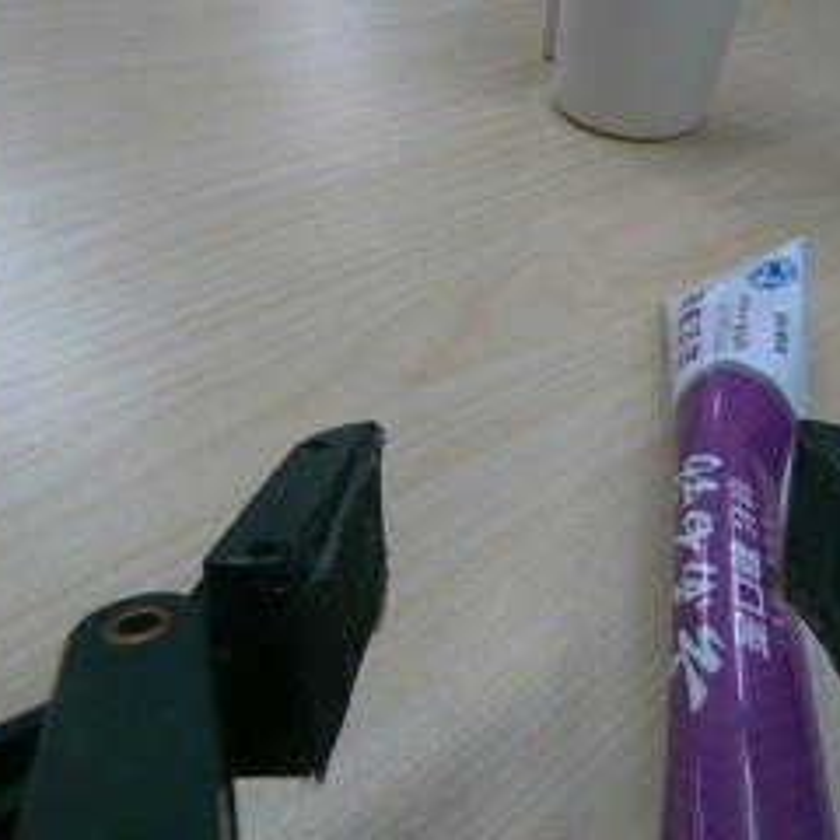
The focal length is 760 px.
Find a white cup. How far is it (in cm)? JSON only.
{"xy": [642, 47], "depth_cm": 29.3}
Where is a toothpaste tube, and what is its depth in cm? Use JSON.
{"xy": [750, 782], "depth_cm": 11.0}
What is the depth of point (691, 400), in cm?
17.4
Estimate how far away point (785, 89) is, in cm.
38.2
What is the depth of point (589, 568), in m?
0.169
